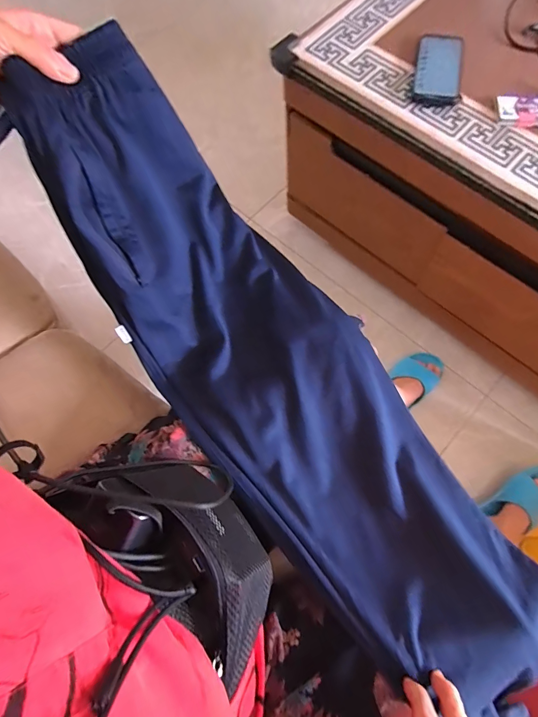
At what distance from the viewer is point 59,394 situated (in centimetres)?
51.5

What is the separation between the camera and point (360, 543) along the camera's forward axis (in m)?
0.381

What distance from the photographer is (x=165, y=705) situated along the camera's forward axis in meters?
0.200

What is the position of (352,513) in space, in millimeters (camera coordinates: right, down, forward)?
(97, 180, 396)

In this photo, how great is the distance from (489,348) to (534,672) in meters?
0.723

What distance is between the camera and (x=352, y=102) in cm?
66.3

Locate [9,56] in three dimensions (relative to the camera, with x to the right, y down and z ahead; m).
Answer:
(-0.224, -0.259, 0.362)

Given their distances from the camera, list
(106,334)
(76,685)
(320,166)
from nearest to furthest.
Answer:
1. (76,685)
2. (320,166)
3. (106,334)

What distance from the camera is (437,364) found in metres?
0.862

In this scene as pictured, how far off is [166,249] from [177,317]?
8.0cm

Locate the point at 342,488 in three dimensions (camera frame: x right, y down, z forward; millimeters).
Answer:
(87, 154, 406)

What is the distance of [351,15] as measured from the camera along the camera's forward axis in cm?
74.0

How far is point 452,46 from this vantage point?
0.667 m

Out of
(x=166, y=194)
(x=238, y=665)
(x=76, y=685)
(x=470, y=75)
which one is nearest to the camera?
(x=76, y=685)

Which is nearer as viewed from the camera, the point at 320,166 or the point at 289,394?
the point at 289,394

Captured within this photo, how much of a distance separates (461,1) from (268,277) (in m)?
0.709

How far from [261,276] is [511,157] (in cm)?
45.9

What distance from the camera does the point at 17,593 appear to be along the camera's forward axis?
17.7 cm

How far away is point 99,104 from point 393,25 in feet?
2.049

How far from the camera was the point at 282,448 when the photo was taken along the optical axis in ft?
1.374

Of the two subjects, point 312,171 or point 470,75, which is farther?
point 312,171

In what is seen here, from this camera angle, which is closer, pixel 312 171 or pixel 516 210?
pixel 516 210

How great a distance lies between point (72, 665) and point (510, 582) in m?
0.397
